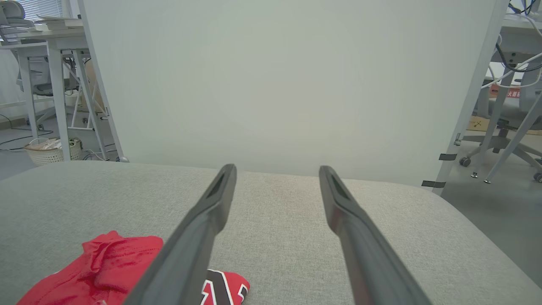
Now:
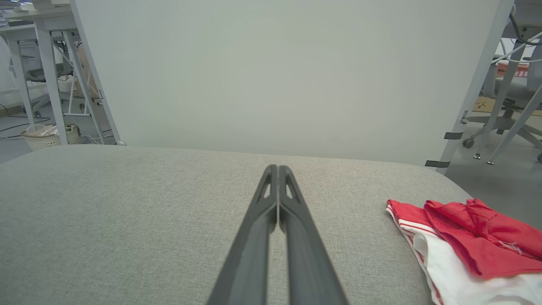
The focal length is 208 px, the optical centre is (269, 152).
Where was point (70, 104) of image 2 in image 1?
[74, 118]
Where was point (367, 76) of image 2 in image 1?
[364, 100]
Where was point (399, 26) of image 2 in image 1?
[393, 55]
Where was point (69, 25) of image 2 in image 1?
[80, 45]
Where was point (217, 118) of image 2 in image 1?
[219, 137]
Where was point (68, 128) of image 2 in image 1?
[71, 142]
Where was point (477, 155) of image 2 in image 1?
[474, 174]
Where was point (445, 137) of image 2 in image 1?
[440, 158]
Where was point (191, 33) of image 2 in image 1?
[198, 57]
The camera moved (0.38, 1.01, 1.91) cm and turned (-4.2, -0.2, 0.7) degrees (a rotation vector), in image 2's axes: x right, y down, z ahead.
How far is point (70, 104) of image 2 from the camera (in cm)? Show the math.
In image 1: (74, 118)
Lens distortion: too large to triangulate
Depth by eye ≈ 233.9 cm
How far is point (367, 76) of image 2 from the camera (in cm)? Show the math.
In image 1: (364, 100)
Lens distortion: small
With the camera's turn undone = (364, 100) rotated by (4.2, 0.2, -0.7) degrees = (366, 82)
Parallax in y = 82 - 76 = 6 px, too small to triangulate
Depth by eye ≈ 55.5 cm
